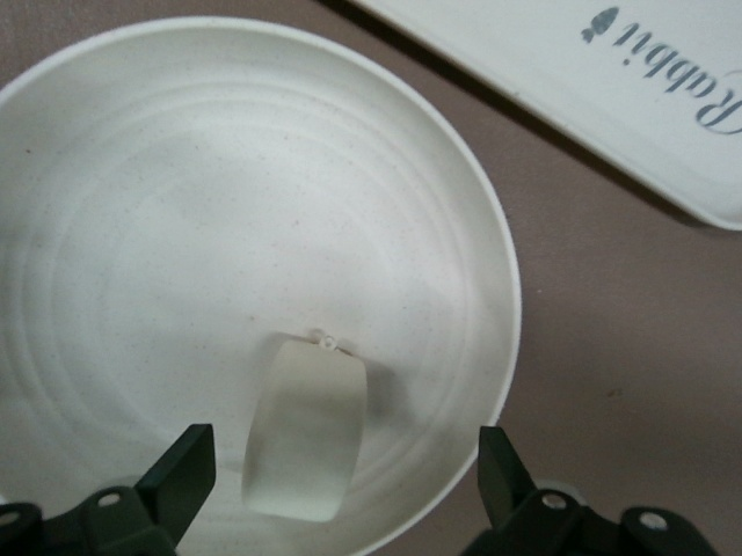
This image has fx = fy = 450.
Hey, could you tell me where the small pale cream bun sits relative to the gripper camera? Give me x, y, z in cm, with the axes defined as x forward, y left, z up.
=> 14.5, 2.3, -4.9
